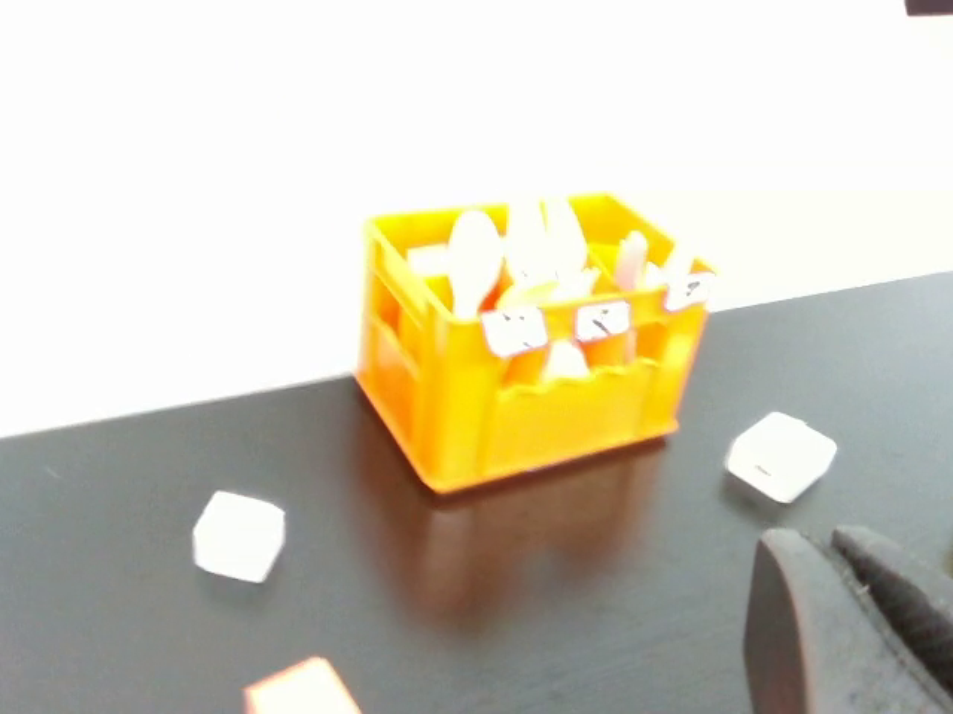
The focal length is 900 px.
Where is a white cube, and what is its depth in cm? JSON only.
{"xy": [240, 528], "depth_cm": 50.0}
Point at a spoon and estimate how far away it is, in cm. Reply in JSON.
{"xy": [474, 246], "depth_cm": 58.6}
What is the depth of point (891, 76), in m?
0.784
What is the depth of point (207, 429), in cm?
61.1
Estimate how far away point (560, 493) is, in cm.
60.1
